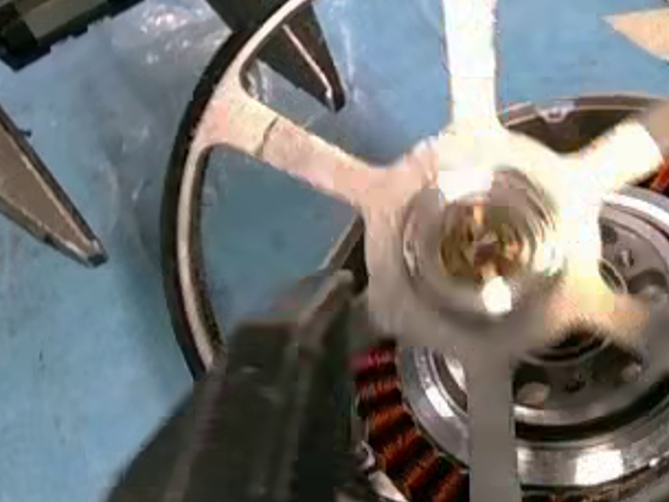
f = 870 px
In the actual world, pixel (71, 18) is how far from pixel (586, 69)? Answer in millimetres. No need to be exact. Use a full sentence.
The distance separating pixel (71, 18) and pixel (586, 69) is roughly 125 mm.
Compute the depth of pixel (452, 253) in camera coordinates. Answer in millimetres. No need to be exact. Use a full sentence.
The z-distance from the camera to pixel (452, 253) is 102 mm.
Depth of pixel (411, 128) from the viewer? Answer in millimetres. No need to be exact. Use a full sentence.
The estimated depth of pixel (411, 128) from the camera is 229 mm.
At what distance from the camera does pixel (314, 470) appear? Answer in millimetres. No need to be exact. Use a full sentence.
From where the picture was taken, pixel (314, 470) is about 77 mm away.
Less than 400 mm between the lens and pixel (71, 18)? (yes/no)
Yes
